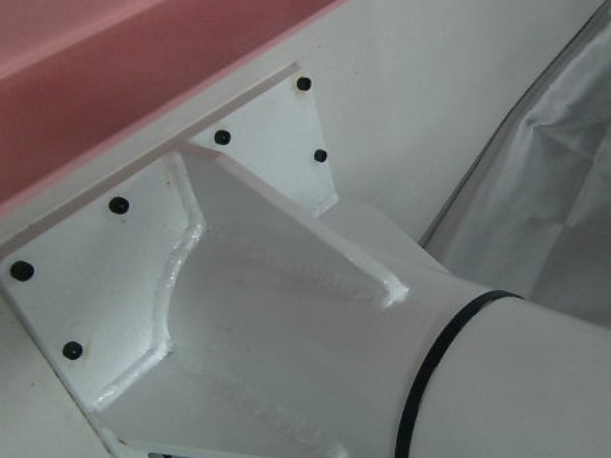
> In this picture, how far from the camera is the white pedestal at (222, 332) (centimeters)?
37.9 centimeters.
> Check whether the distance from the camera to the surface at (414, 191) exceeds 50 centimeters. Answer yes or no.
Yes.
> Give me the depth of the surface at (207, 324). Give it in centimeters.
38.8 centimeters.
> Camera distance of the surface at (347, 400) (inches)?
12.4 inches.
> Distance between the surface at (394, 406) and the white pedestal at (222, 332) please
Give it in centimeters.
12.7 centimeters.
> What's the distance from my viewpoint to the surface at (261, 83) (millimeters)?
436 millimeters.
